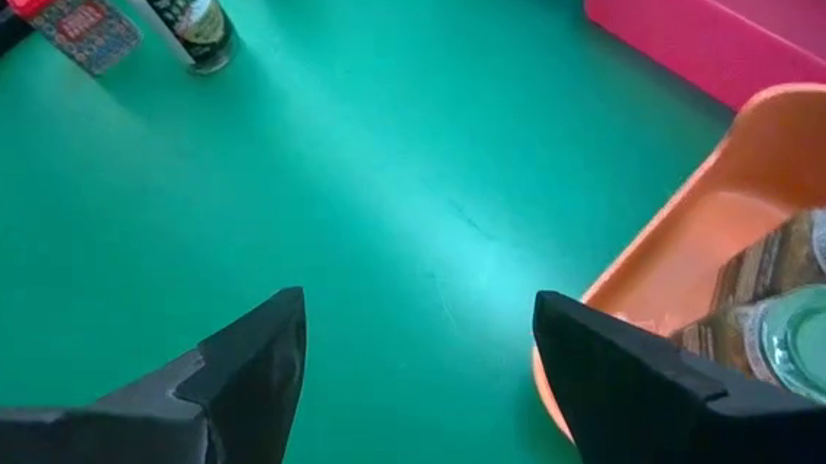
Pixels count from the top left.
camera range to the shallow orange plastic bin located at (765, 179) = 11 in
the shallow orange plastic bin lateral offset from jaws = 8 in right
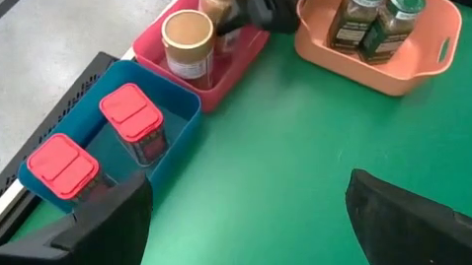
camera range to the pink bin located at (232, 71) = 16 in
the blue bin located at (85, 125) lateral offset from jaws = 7 in left
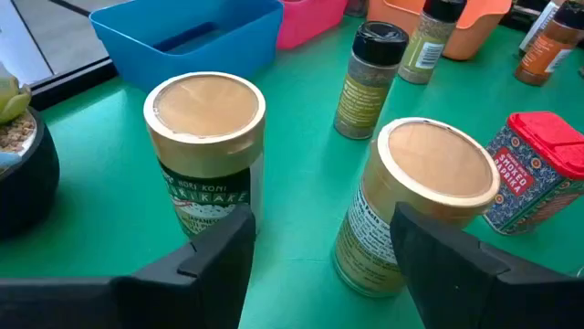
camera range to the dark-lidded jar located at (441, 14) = 13 in
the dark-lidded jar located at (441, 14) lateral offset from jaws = 6 in right
